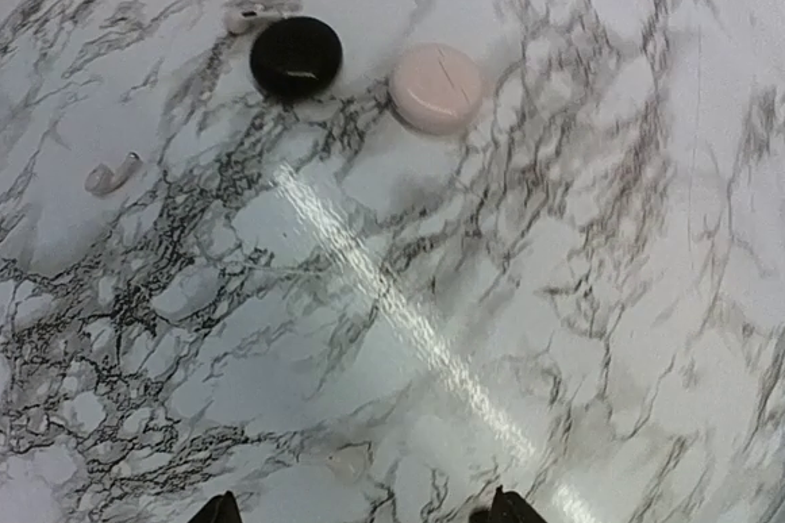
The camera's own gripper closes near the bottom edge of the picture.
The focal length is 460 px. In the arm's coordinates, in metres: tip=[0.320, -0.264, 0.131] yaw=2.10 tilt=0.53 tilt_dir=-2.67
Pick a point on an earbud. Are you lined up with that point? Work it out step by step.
Earbud: pixel (102, 181)
Going straight down, the gripper lands at: (358, 418)
Error right in the image ~ -0.137 m
Error up in the image ~ 0.122 m
Image right, in the arm's axes = (cos(yaw), sin(yaw)) = (cos(2.10), sin(2.10)) = (-0.505, 0.863)
Image up, in the arm's axes = (-sin(yaw), cos(yaw)) = (-0.863, -0.505)
Move = error right * image right + error up * image up = -0.137 * (-0.505, 0.863) + 0.122 * (-0.863, -0.505) = (-0.036, -0.180) m
Goal = tip + move = (0.320, -0.264) + (-0.036, -0.180) = (0.284, -0.444) m
Distance to move = sqrt((-0.036)**2 + (-0.180)**2) = 0.184 m
Lined up (within 0.02 m)? 0.184 >= 0.02, so no
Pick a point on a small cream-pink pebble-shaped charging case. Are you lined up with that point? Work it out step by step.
Small cream-pink pebble-shaped charging case: pixel (435, 84)
Going straight down, the gripper lands at: (358, 418)
Error right in the image ~ 0.041 m
Error up in the image ~ 0.160 m
Image right, in the arm's axes = (cos(yaw), sin(yaw)) = (cos(2.10), sin(2.10)) = (-0.505, 0.863)
Image up, in the arm's axes = (-sin(yaw), cos(yaw)) = (-0.863, -0.505)
Move = error right * image right + error up * image up = 0.041 * (-0.505, 0.863) + 0.160 * (-0.863, -0.505) = (-0.159, -0.045) m
Goal = tip + move = (0.320, -0.264) + (-0.159, -0.045) = (0.161, -0.309) m
Distance to move = sqrt((-0.159)**2 + (-0.045)**2) = 0.165 m
Lined up (within 0.02 m)? 0.165 >= 0.02, so no
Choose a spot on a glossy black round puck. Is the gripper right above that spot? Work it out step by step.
Glossy black round puck: pixel (296, 56)
Going straight down, the gripper lands at: (358, 418)
Error right in the image ~ -0.029 m
Error up in the image ~ 0.179 m
Image right, in the arm's axes = (cos(yaw), sin(yaw)) = (cos(2.10), sin(2.10)) = (-0.505, 0.863)
Image up, in the arm's axes = (-sin(yaw), cos(yaw)) = (-0.863, -0.505)
Move = error right * image right + error up * image up = -0.029 * (-0.505, 0.863) + 0.179 * (-0.863, -0.505) = (-0.140, -0.115) m
Goal = tip + move = (0.320, -0.264) + (-0.140, -0.115) = (0.180, -0.379) m
Distance to move = sqrt((-0.140)**2 + (-0.115)**2) = 0.181 m
Lined up (within 0.02 m)? 0.181 >= 0.02, so no
